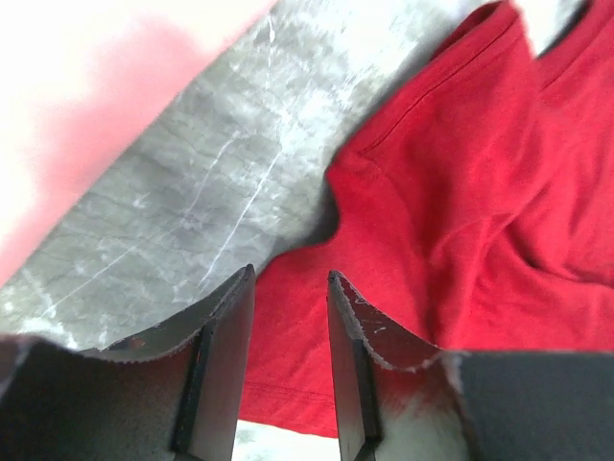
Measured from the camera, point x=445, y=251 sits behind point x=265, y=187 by 4.4 centimeters.
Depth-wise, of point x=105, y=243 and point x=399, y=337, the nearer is point x=399, y=337.
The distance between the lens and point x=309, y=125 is 16.3 centimeters.
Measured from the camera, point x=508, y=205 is 19.4 centimeters away.
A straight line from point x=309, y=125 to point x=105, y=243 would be 9.6 centimeters long.
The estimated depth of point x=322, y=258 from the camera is 19.6 centimeters.
